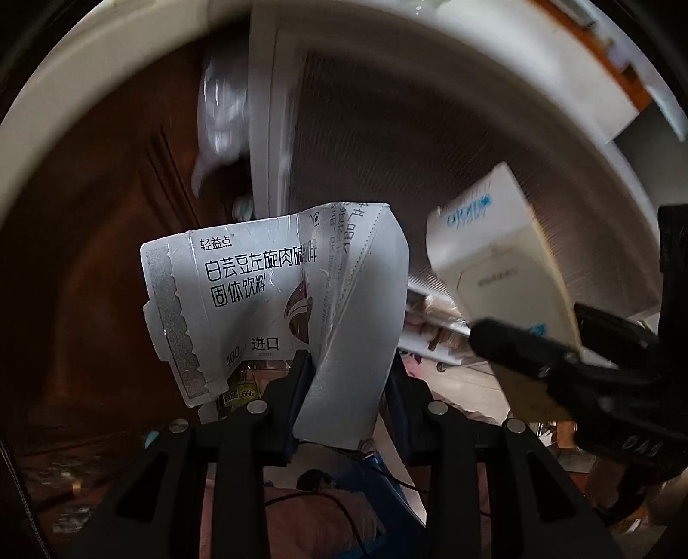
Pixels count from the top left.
Camera-to-spot at pixel (491, 339) range? I need it in centimetres. A rough figure will do. 11 cm.
Where along the depth axis is the spot at pixel (395, 141), counting from the camera? I need it in centimetres. A rough figure will do. 19 cm.
Which one's further back, the spot at pixel (422, 136) or the spot at pixel (404, 68)? The spot at pixel (422, 136).
Estimate the distance that separates the large white ribbed appliance panel at (430, 151) and the spot at pixel (491, 339). I need it in centimetres. A rough figure will do. 15 cm.
Please tell me whether the large white ribbed appliance panel at (430, 151) or the spot at pixel (192, 92) is farther from the camera. The large white ribbed appliance panel at (430, 151).
